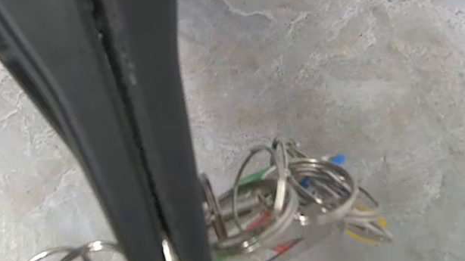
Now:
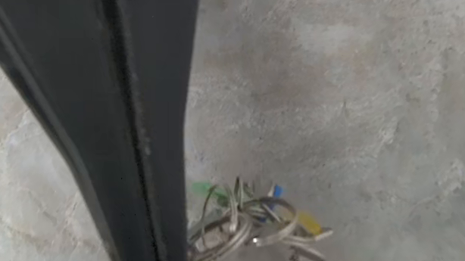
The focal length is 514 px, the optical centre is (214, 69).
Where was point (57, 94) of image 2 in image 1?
moved
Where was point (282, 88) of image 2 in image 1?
[318, 144]
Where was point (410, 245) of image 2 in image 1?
out of view
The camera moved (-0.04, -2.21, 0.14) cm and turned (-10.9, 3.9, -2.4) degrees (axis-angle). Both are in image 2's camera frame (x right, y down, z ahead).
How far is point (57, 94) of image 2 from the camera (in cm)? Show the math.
In image 1: it moved, so can't triangulate
Estimated depth: about 8.8 cm
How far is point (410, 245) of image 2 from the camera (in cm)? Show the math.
In image 1: out of view, so can't triangulate
Estimated depth: about 26.0 cm
